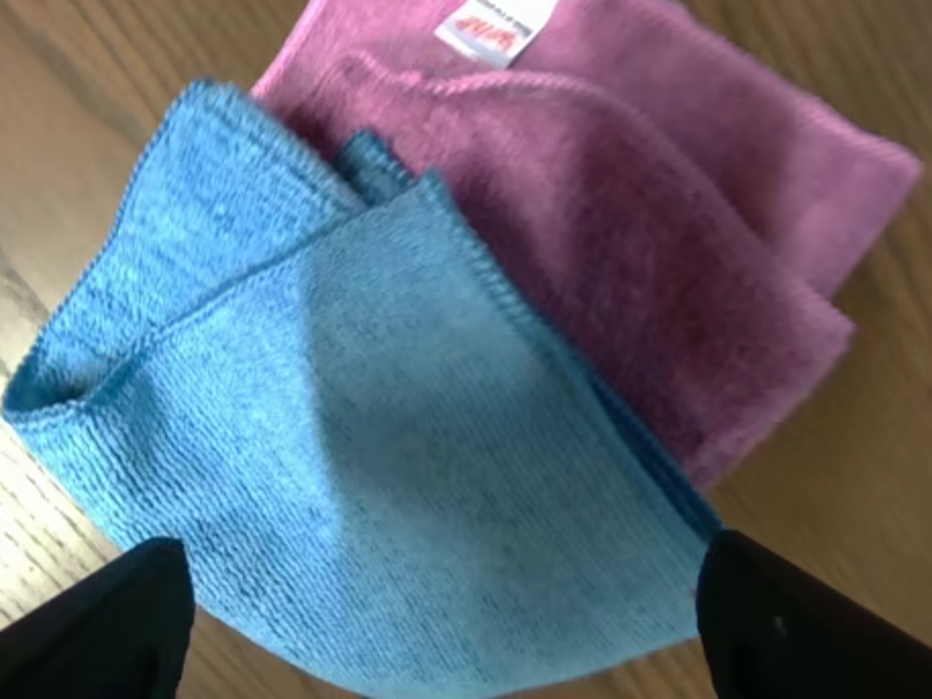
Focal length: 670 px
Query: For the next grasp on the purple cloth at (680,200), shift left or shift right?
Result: right
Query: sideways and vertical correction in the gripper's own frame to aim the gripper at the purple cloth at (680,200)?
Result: right by 6.7 cm, up by 2.7 cm
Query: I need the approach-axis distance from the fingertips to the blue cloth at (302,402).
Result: 6.6 cm
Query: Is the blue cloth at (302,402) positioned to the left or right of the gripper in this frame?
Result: left
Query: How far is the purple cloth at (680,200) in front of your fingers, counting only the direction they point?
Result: 10.4 cm
